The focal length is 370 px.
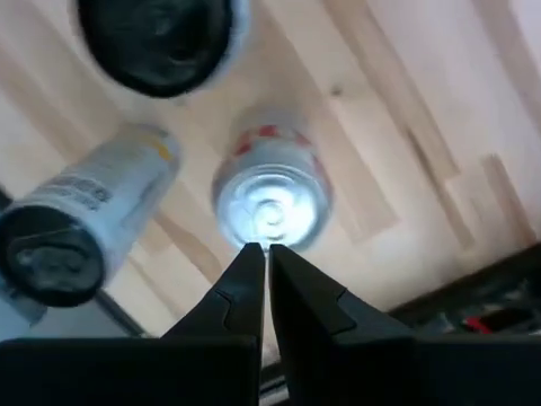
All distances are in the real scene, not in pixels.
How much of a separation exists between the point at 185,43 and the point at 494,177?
0.915 ft

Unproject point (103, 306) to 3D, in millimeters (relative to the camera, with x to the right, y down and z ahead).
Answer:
(-172, 106, 363)

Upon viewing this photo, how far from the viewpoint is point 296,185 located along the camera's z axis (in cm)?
17.9

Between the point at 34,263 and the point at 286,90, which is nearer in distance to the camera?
the point at 34,263

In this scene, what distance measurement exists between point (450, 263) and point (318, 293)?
30.7cm

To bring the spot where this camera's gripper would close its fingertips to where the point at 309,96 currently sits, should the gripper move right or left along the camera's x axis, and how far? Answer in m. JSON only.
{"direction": "right", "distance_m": 0.028}

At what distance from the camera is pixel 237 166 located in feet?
0.599

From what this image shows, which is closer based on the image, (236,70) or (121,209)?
(121,209)

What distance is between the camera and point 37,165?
0.300m

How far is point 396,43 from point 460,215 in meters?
0.152

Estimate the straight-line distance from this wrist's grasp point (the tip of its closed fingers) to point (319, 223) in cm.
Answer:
8.3

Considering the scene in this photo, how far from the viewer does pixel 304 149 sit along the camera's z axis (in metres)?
0.194

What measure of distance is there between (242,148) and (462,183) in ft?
0.670

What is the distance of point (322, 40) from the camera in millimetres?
262

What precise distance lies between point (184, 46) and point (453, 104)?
230mm

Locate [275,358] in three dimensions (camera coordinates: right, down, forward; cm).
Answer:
(0.5, 16.8, 40.0)

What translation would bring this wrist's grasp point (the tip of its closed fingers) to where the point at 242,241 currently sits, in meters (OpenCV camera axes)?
(-0.015, 0.003, 0.079)

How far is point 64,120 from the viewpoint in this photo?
283 millimetres

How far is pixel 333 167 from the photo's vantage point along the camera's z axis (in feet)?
0.992

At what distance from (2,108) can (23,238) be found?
189 mm

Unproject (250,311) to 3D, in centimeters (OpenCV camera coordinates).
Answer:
(-0.4, 2.0, 6.6)

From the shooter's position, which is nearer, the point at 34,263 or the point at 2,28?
the point at 34,263

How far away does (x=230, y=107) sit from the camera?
281mm

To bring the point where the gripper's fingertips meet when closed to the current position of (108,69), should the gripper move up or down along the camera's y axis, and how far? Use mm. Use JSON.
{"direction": "up", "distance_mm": 64}

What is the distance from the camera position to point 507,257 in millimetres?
335
